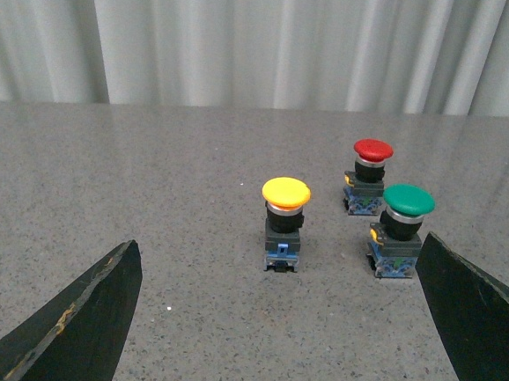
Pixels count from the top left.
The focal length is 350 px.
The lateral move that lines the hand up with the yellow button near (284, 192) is 1 in right.
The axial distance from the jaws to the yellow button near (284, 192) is 6 in.
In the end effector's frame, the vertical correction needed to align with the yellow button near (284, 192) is 3 in down.
